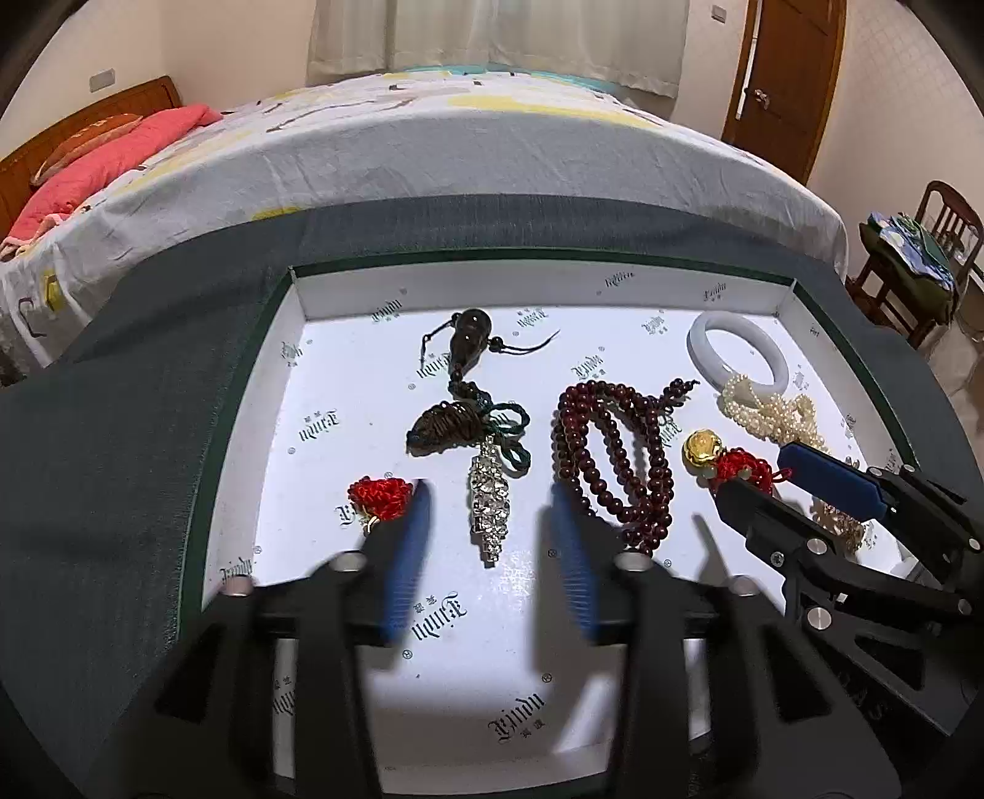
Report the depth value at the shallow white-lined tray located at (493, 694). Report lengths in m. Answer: Maybe 0.088 m.
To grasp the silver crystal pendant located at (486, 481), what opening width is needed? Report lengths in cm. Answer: It's about 1.3 cm across.
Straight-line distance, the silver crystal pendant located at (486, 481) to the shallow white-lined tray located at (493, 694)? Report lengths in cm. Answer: Roughly 7.3 cm in a straight line.
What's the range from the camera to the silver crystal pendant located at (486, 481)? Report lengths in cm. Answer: It's 13.0 cm away.
